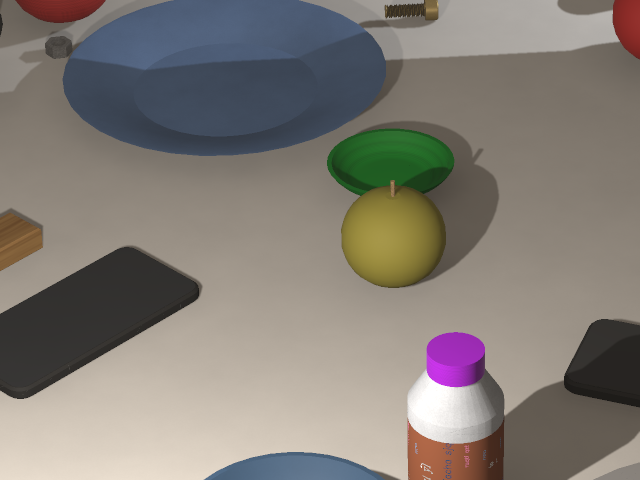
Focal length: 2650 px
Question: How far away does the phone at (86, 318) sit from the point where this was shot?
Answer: That's 1.55 metres.

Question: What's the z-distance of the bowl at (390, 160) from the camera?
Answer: It's 1.69 metres away.

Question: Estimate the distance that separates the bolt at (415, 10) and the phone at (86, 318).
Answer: I get 0.42 metres.

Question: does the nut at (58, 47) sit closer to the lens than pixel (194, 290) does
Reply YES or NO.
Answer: NO

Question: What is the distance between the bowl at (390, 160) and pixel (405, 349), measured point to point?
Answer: Estimated: 0.20 metres.

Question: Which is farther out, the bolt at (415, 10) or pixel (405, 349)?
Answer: The bolt at (415, 10), by depth.

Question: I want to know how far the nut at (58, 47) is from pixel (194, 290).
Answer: Somewhere around 0.31 metres.

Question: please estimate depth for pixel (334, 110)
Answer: Roughly 1.73 metres.

